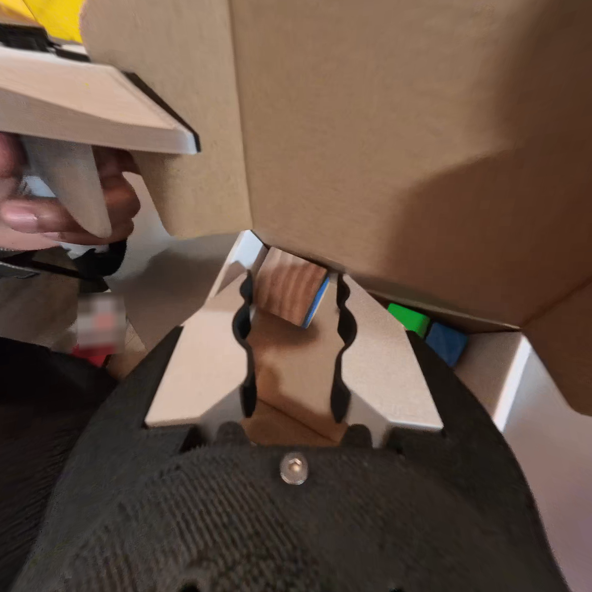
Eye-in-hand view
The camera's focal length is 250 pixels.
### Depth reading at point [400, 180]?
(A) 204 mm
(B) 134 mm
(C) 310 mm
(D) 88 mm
(D) 88 mm

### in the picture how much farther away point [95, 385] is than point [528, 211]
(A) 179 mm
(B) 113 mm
(A) 179 mm

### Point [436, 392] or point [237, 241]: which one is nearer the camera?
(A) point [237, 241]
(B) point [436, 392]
(B) point [436, 392]

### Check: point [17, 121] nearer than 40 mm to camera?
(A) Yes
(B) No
(B) No

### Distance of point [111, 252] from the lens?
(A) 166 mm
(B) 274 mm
(A) 166 mm

